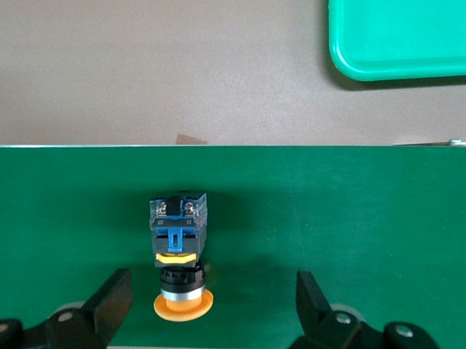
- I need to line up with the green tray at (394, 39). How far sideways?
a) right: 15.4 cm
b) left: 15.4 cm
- a)
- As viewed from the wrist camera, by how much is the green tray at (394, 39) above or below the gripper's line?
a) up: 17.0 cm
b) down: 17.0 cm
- a)
